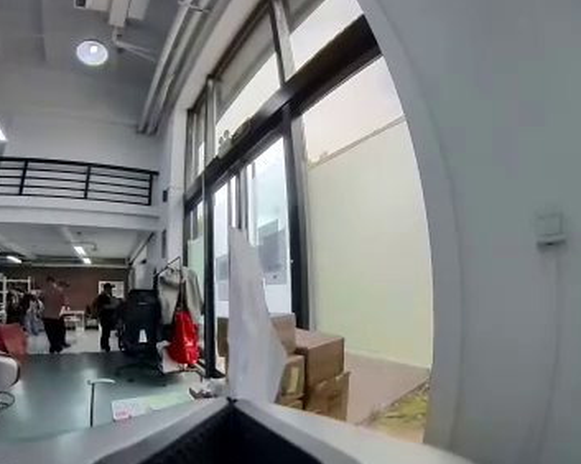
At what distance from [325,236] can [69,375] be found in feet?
11.231

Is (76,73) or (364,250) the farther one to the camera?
(76,73)

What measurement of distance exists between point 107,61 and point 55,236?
12.111 feet

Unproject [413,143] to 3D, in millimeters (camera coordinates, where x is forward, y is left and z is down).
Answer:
(897, -454, -324)

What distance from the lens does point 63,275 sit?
15.294ft

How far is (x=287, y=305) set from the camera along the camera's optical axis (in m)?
1.759

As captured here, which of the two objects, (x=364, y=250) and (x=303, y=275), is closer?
(x=364, y=250)

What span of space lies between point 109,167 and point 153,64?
7.231ft

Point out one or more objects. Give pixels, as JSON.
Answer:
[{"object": "sheet", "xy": [249, 316]}]

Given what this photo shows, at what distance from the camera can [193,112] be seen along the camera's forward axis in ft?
13.637

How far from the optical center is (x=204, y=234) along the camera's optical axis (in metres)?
2.958

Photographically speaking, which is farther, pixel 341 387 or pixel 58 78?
pixel 58 78

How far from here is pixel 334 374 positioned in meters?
1.031

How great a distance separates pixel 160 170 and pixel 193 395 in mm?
4500

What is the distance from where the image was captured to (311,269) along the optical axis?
1.658 meters

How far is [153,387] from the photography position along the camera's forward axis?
207.3 cm

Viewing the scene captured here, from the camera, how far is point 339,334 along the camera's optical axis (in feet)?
4.616

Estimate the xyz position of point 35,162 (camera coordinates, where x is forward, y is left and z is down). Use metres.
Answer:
(3.028, 4.450, -1.525)
